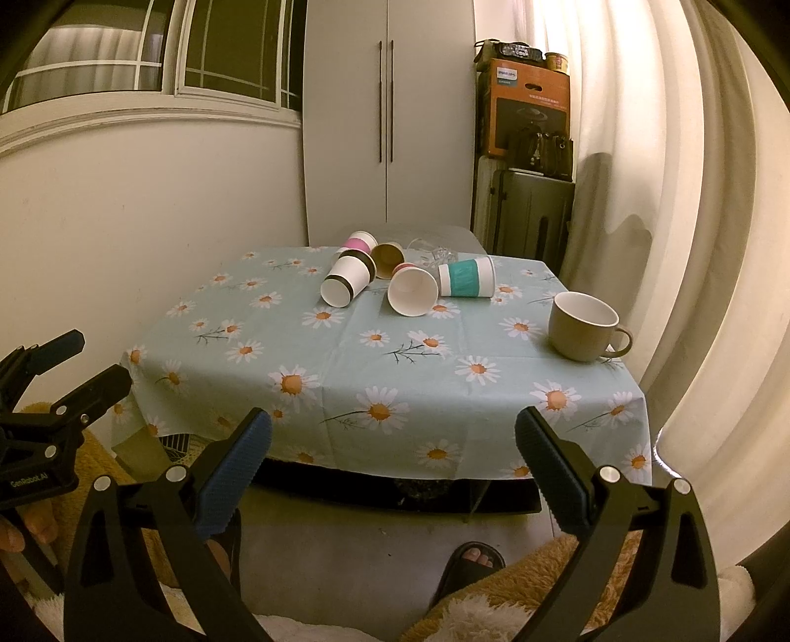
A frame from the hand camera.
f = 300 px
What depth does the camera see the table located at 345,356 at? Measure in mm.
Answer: About 376 mm from the camera.
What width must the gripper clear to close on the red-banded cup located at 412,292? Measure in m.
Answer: Approximately 0.076 m.
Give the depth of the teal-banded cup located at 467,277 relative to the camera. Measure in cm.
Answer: Roughly 48.0 cm.
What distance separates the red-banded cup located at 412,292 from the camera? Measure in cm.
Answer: Estimated at 44.6 cm.
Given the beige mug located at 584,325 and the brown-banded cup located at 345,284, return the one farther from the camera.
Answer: That would be the brown-banded cup.
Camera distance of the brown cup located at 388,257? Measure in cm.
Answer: Somewhere near 57.5 cm.
